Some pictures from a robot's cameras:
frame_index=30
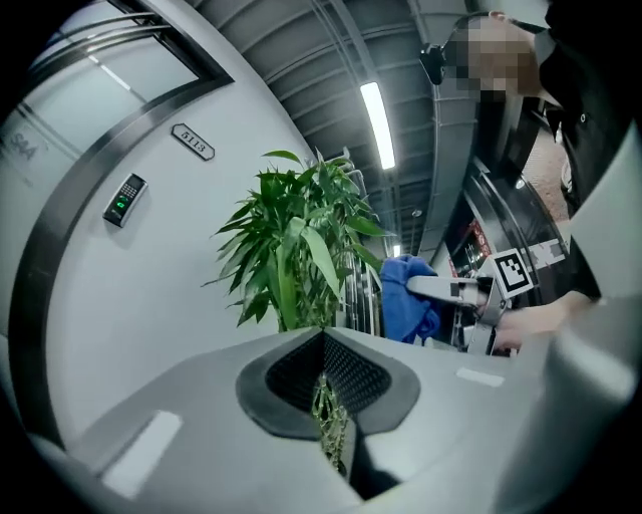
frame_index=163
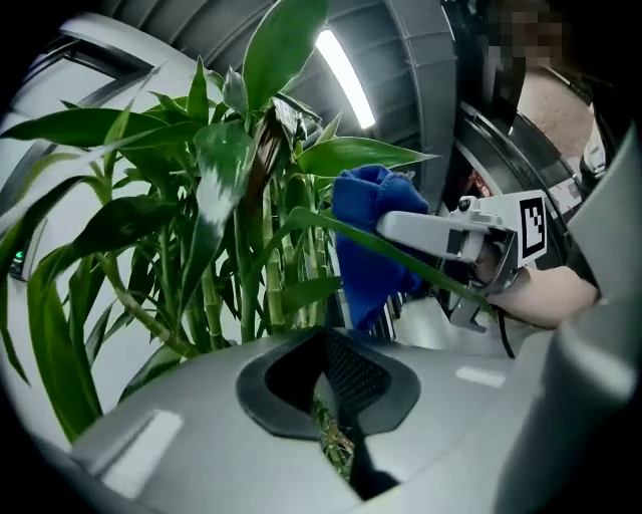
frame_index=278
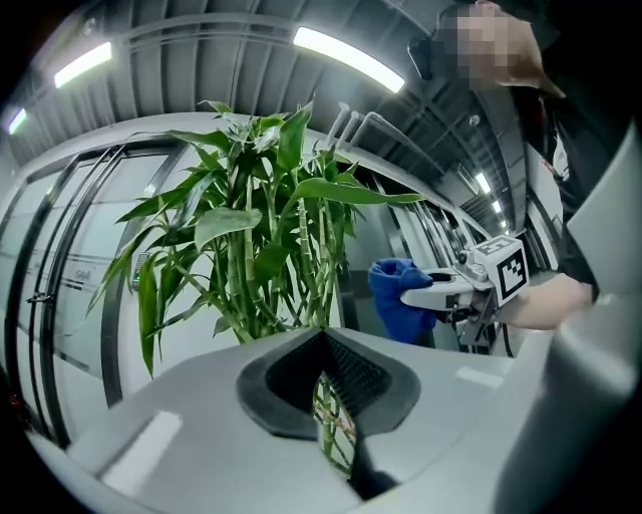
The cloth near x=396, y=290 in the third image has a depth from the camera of 196 millimetres.
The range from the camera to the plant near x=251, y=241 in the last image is 235 millimetres.
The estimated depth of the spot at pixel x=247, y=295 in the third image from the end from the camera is 308 millimetres.
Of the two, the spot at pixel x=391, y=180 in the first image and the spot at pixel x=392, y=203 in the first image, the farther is the spot at pixel x=392, y=203 in the first image.
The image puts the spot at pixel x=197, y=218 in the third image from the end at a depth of 539 millimetres.
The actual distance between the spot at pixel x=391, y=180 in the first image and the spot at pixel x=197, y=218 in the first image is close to 2814 millimetres.
